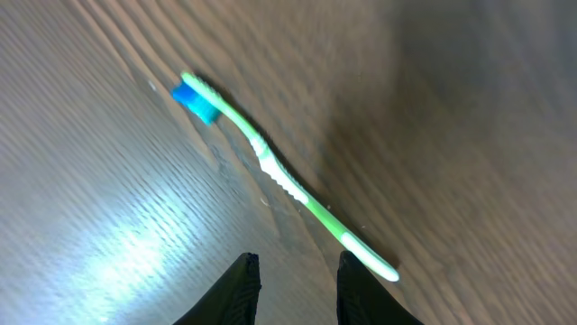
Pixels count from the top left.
Does the toothbrush near column 195, row 94 lie on the left-hand or right-hand side of the gripper?
Left
Robot, how far forward along the gripper's axis is the toothbrush near column 195, row 94 from your fingertips in inches?
Around 4.1 in
For pointing straight at the toothbrush near column 195, row 94, is the needed shift up or down in the camera frame?
Up
